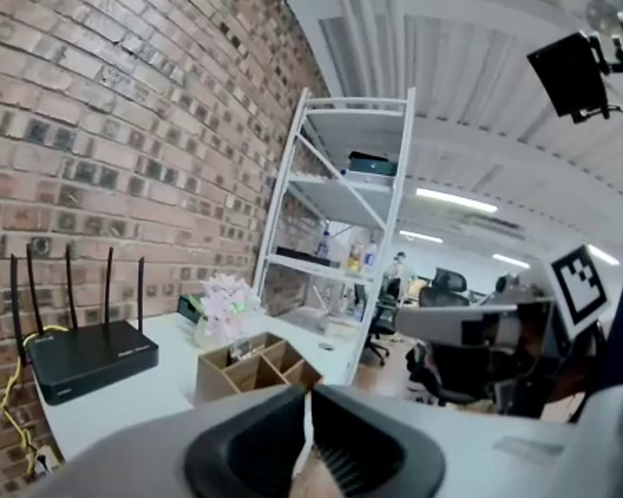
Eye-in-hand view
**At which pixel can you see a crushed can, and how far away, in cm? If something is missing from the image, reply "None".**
None

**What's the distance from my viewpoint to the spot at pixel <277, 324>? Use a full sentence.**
Measured from the camera, the spot at pixel <277, 324> is 77.8 cm away.

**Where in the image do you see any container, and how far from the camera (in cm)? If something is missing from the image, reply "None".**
<258, 367>, 32.5 cm

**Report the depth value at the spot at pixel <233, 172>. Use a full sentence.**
As far as I can tell, the spot at pixel <233, 172> is 77.8 cm from the camera.

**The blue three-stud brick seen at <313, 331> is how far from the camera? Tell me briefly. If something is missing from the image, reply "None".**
None

